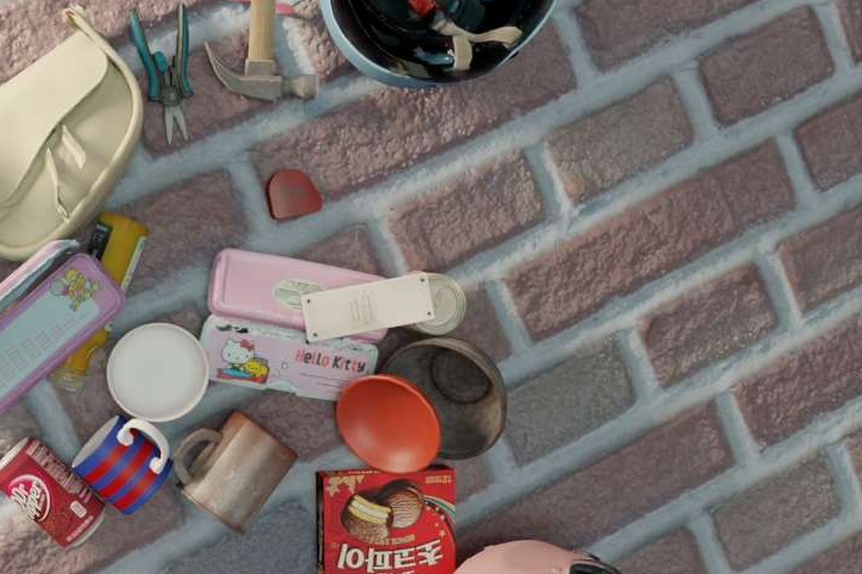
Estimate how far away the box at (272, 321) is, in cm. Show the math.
Opposite edges: (207, 303), (385, 334)
True size ≈ 19.4 cm
Size in pixels = √((385 - 207)² + (334 - 303)²) = 181 px
Focal length ≈ 1120 px
Distance from the camera = focal length × true size / size in pixels = 1120 × 19.4 / 181 = 120.0 cm
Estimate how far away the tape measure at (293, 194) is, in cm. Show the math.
Opposite edges: (265, 196), (321, 196)
True size ≈ 6.1 cm
Size in pixels = 321 - 265 = 56 px
Distance from the camera = focal length × true size / size in pixels = 1120 × 6.1 / 56 = 122.0 cm
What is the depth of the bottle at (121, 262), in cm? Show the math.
Opposite edges: (128, 217), (65, 389)
True size ≈ 19.0 cm
Size in pixels = √((128 - 65)² + (389 - 217)²) = 183 px
Distance from the camera = focal length × true size / size in pixels = 1120 × 19.0 / 183 = 116.3 cm
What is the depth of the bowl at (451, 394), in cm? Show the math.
Opposite edges: (416, 340), (490, 448)
True size ≈ 14.3 cm
Size in pixels = √((490 - 416)² + (448 - 340)²) = 131 px
Distance from the camera = focal length × true size / size in pixels = 1120 × 14.3 / 131 = 122.3 cm
